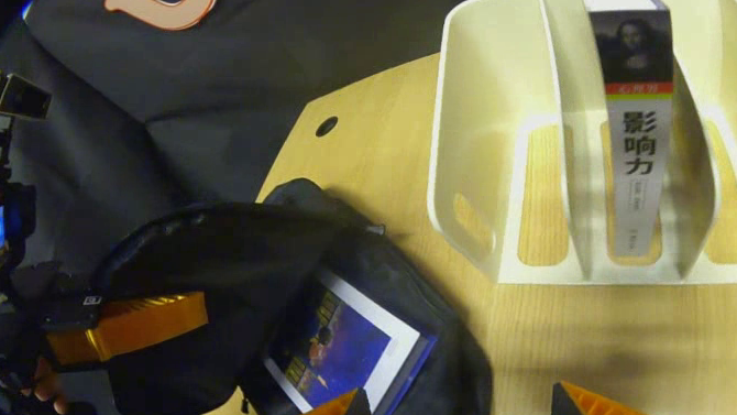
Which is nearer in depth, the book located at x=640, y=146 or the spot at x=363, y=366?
The nearer one is the book located at x=640, y=146.
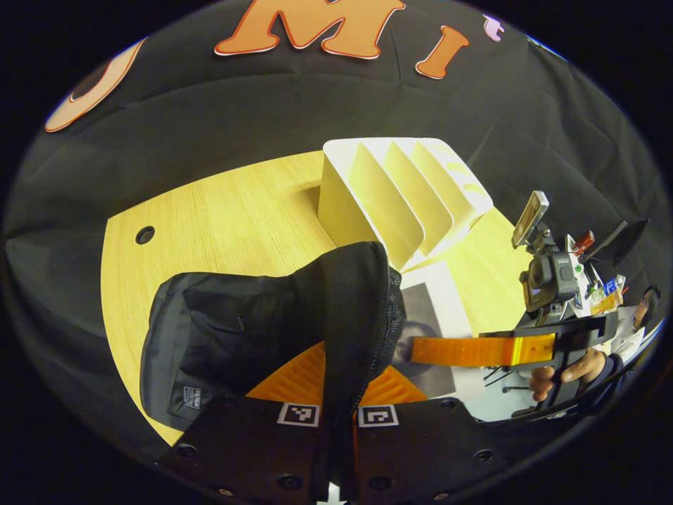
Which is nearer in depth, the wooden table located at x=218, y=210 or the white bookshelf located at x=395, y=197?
The nearer one is the white bookshelf.
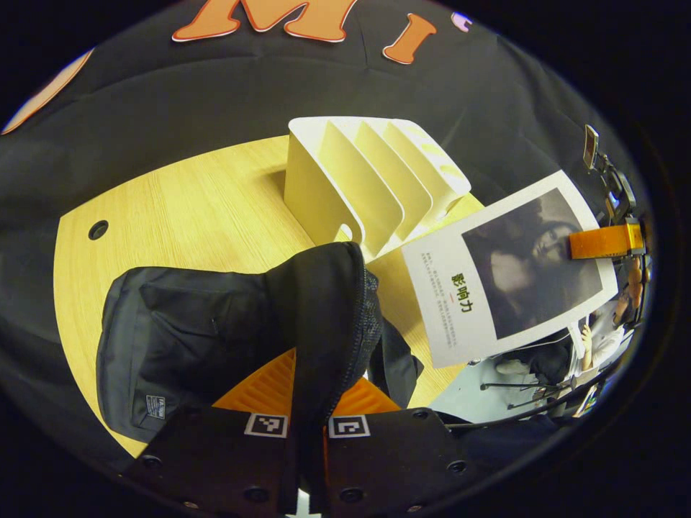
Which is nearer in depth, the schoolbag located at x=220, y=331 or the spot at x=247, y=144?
The nearer one is the schoolbag located at x=220, y=331.
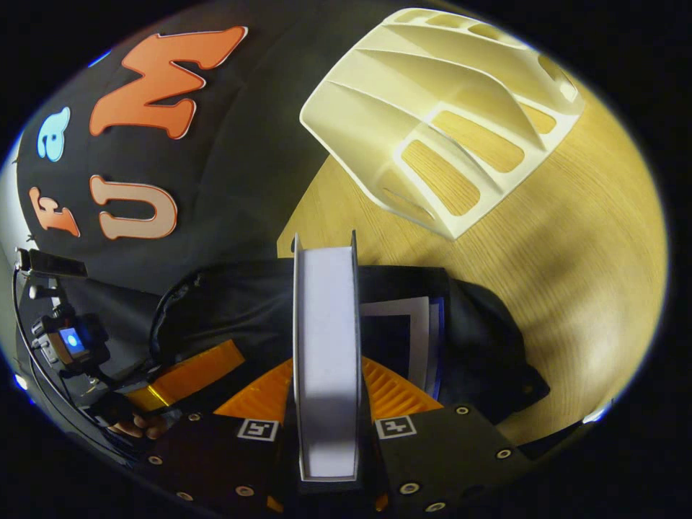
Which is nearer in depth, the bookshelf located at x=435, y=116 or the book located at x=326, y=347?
The nearer one is the book.
